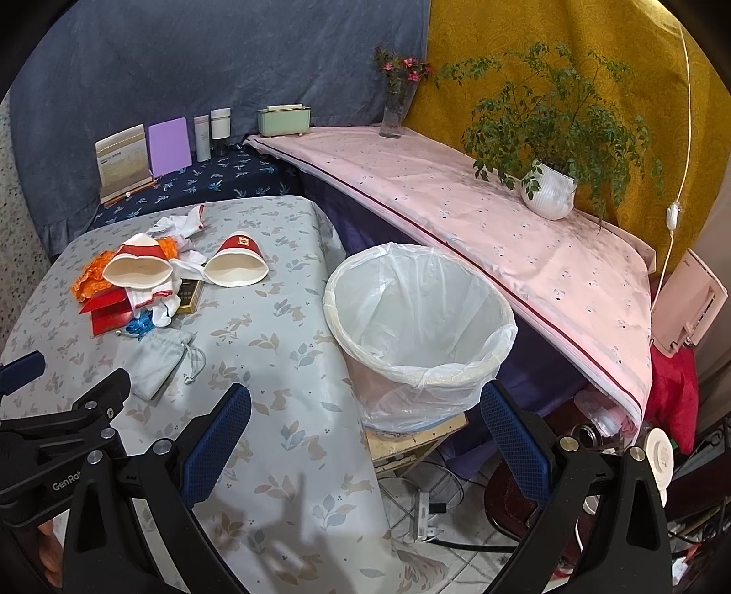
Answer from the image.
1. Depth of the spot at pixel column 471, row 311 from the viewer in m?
The depth is 0.425 m.
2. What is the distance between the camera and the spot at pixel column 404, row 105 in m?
Approximately 1.005 m.
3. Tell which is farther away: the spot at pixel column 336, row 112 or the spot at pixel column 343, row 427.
That would be the spot at pixel column 336, row 112.
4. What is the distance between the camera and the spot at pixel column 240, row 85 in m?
0.756 m, roughly.
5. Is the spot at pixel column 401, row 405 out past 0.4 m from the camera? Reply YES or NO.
NO
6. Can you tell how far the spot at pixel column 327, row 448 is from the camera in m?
About 0.217 m from the camera.
